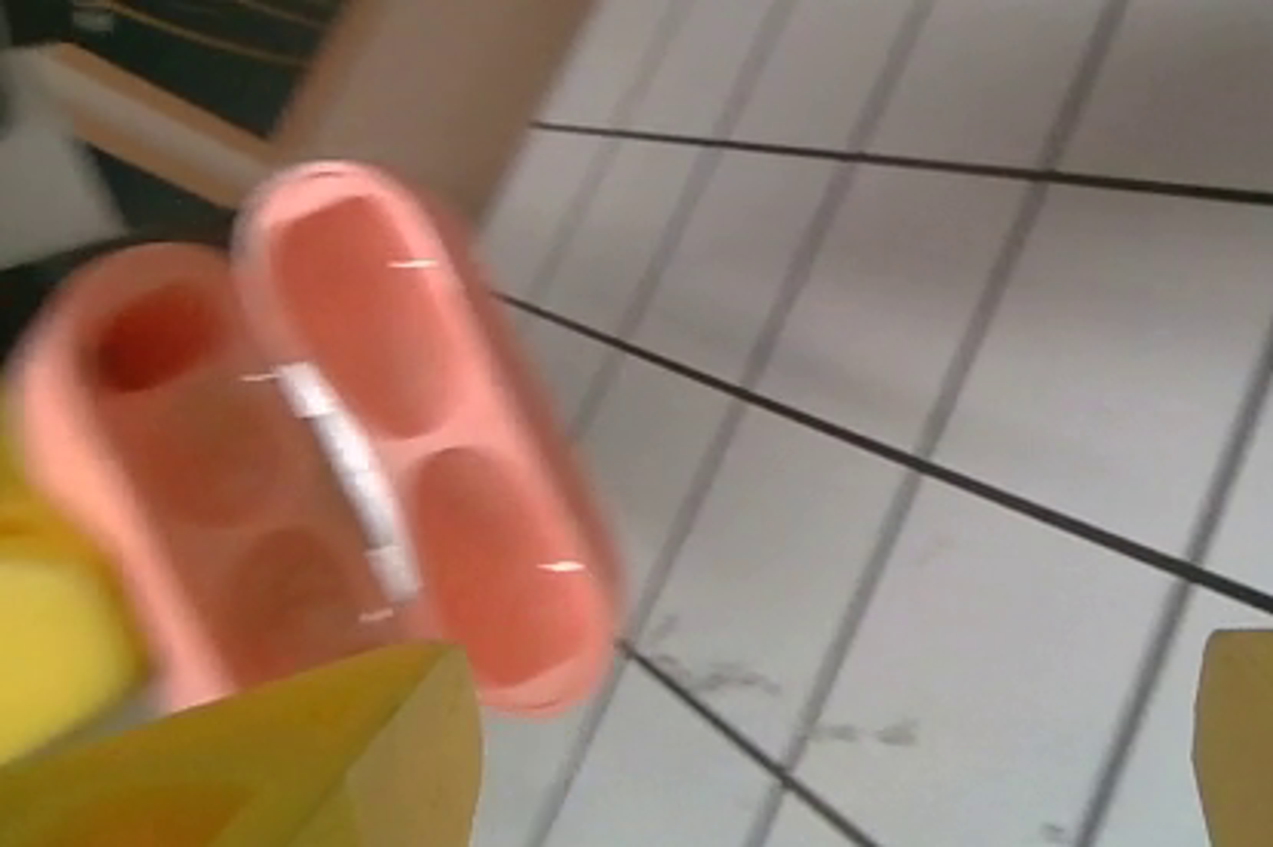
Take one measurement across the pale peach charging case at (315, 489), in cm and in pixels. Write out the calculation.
Physical size: about 4.2 cm
Opposite edges: (128, 579), (535, 386)
Size in the image = sqrt((535 - 128)^2 + (579 - 386)^2) = 450 px
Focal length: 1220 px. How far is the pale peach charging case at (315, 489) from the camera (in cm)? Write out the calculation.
Distance = focal length * physical size / size in the image = 1220 * 4.2 / 450 = 11.4 cm
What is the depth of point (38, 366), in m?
0.12
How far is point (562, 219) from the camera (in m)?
0.63
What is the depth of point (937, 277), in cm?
40.5
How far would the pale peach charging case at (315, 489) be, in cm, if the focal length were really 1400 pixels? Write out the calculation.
Distance = focal length * physical size / size in the image = 1400 * 4.2 / 450 = 13.1 cm
